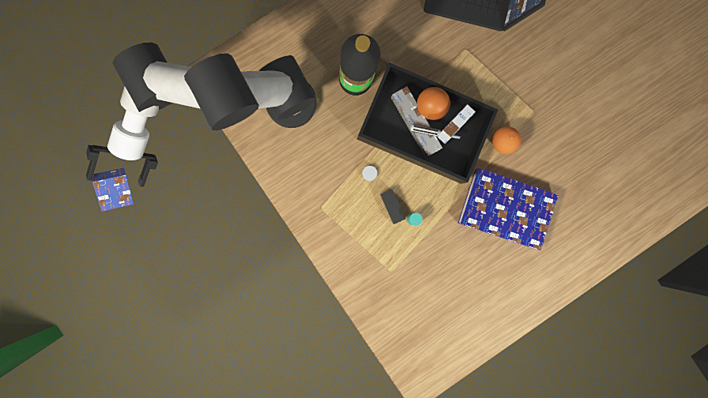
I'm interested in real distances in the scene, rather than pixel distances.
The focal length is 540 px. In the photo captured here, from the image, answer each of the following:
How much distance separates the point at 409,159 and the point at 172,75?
0.620 m

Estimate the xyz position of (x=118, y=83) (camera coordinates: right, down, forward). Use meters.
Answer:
(-1.005, -0.493, 2.314)

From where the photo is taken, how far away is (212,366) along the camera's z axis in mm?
2307

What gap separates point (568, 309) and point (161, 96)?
6.494 feet

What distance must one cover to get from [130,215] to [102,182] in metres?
1.159

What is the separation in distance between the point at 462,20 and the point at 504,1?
0.407ft

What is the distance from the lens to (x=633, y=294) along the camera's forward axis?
239.6cm

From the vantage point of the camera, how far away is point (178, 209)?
2315 mm

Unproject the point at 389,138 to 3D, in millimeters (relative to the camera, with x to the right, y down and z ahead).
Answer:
(95, -159, 1428)

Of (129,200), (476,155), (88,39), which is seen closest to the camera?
(129,200)

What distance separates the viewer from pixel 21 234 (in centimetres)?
228.3

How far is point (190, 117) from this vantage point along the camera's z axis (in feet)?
7.628

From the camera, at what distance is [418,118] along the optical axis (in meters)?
1.390

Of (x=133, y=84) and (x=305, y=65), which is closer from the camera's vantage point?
(x=133, y=84)

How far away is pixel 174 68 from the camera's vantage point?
1058 millimetres

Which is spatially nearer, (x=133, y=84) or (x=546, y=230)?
(x=133, y=84)

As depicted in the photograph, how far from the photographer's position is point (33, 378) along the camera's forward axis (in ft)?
7.457
